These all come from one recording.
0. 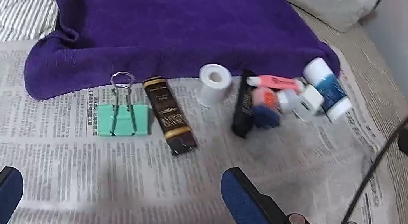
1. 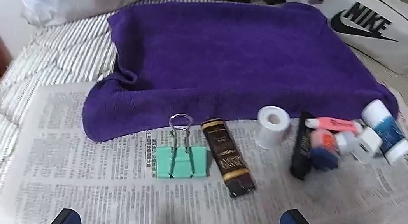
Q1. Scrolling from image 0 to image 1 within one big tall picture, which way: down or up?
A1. up

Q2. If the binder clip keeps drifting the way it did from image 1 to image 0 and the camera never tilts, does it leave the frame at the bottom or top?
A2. top

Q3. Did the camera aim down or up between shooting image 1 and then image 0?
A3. down

